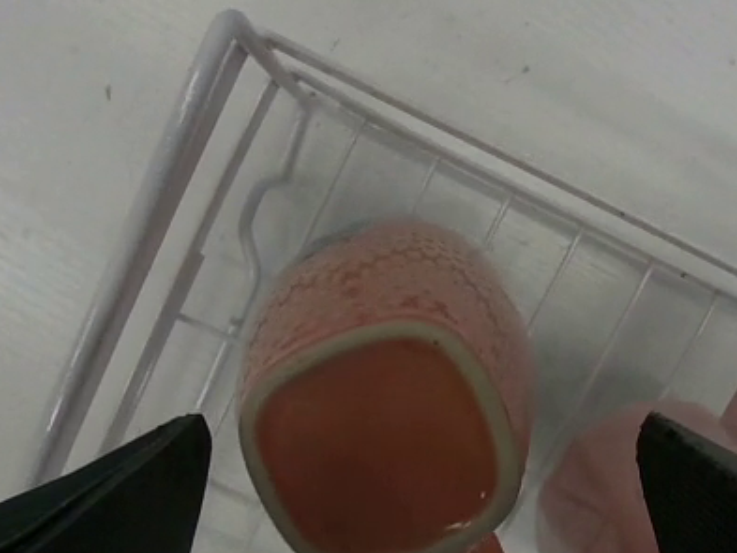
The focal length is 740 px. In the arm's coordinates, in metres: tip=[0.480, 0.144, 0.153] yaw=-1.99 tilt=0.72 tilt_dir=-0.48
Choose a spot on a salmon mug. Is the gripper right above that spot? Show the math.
Salmon mug: at (387, 375)
Spot straight below the gripper: (418, 411)
Offset right in the picture ≈ -0.007 m
Offset up in the picture ≈ 0.010 m
Picture right, in the arm's axes = (cos(yaw), sin(yaw)) = (cos(-1.99), sin(-1.99)) = (-0.407, -0.913)
Picture up, in the arm's axes = (-sin(yaw), cos(yaw)) = (0.913, -0.407)
Move = offset right · picture right + offset up · picture up = -0.007 · (-0.407, -0.913) + 0.010 · (0.913, -0.407) = (0.012, 0.002) m
Target = tip + move = (0.480, 0.144) + (0.012, 0.002) = (0.492, 0.146) m
Length of the move = √(0.012² + 0.002²) = 0.012 m
Lined up (within 0.02 m)? 0.012 < 0.02, so yes
